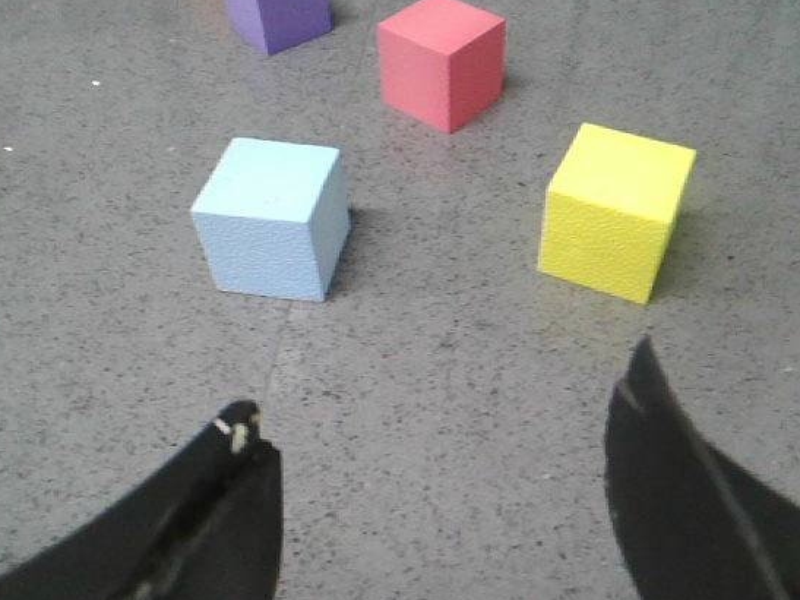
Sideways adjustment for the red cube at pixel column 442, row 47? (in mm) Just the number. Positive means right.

7

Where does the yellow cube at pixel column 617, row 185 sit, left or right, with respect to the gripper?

right

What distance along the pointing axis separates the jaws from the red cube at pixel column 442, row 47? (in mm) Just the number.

369

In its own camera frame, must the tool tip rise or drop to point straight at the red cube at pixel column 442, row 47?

up

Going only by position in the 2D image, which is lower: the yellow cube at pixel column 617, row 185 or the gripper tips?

the gripper tips

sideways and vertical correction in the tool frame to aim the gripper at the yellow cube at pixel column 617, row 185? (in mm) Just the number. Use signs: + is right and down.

[91, 24]

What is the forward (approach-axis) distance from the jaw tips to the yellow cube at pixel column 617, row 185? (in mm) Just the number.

245

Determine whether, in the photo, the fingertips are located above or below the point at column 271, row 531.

above

